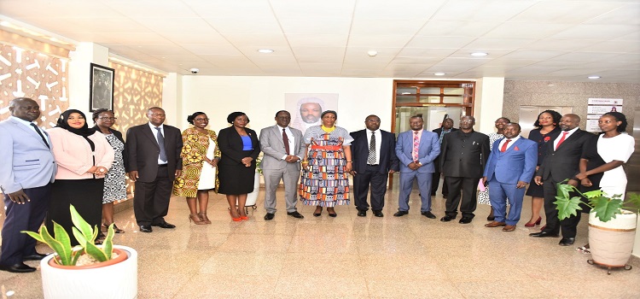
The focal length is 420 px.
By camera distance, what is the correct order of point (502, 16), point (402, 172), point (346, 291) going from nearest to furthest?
point (346, 291), point (502, 16), point (402, 172)

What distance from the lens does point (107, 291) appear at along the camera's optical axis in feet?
7.80

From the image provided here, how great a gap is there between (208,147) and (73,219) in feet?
8.98

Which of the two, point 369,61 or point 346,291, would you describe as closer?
point 346,291

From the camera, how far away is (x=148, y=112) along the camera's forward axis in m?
5.00

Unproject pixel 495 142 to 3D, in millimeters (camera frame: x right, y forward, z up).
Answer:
(2370, 5621, 98)

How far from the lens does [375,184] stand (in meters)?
6.04

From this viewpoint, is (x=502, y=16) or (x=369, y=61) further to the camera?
(x=369, y=61)

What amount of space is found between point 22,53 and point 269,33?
9.02ft

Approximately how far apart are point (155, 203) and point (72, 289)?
9.45 feet

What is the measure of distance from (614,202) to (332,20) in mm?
3172

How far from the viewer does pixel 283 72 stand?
8344 mm

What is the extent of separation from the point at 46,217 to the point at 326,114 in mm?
3397

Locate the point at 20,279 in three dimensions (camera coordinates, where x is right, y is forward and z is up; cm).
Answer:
(-249, 345, -108)

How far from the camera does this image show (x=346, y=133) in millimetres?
5863

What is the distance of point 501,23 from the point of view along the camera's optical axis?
13.9 feet

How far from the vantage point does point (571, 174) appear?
472cm

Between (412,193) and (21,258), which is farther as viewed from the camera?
(412,193)

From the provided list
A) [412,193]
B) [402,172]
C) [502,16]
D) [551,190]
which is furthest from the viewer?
[412,193]

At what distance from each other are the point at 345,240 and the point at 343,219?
1.11m

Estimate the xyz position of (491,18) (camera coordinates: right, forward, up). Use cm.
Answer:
(168, 407, 128)

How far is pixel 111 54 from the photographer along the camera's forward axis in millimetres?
6363

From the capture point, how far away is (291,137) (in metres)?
5.77
